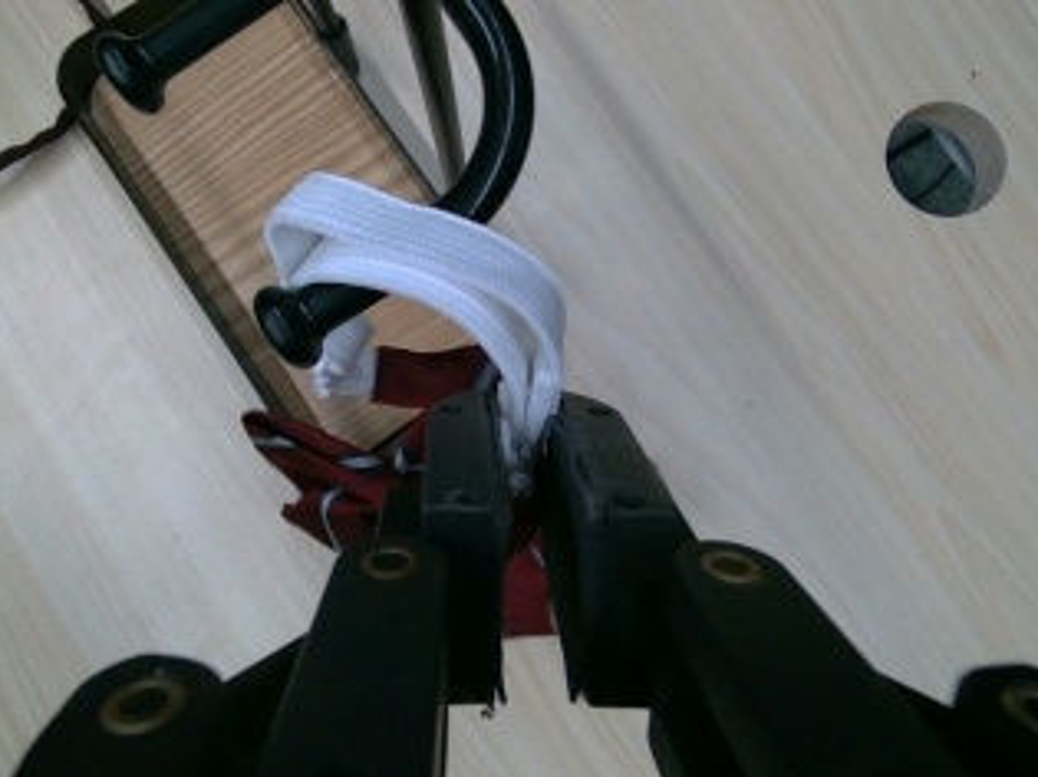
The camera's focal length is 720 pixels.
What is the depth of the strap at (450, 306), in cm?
9.0
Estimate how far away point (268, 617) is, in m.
0.288
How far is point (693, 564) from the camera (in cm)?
6.9
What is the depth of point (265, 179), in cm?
29.2
